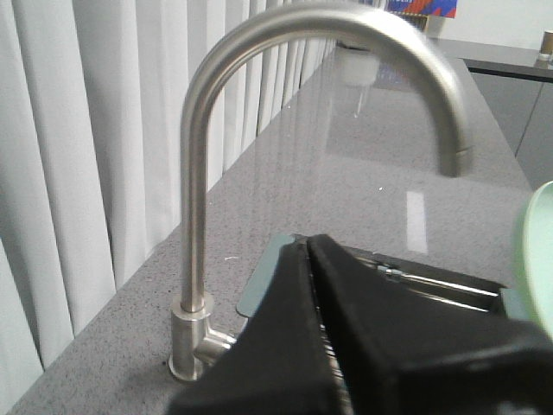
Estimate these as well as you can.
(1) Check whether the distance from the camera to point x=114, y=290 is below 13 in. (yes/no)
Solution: no
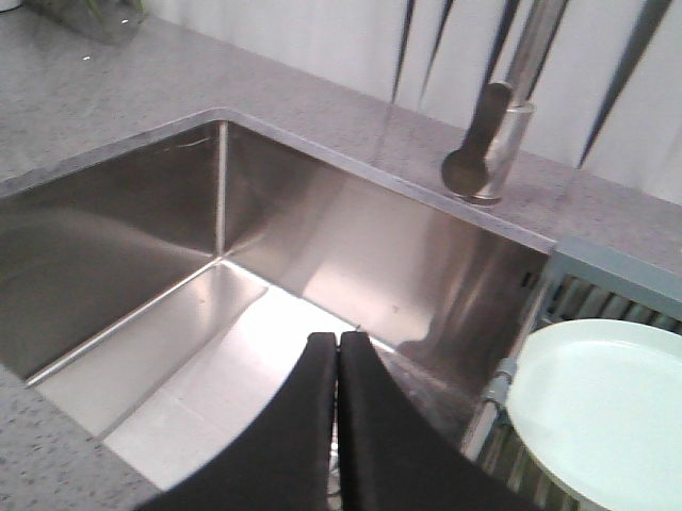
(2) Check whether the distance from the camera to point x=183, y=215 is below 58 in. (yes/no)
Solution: yes
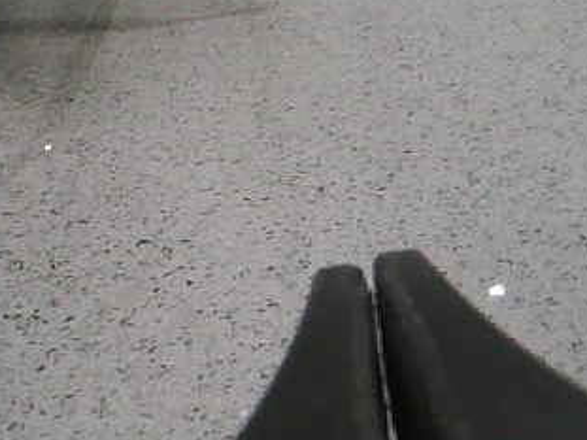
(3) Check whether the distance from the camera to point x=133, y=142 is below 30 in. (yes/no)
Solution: yes
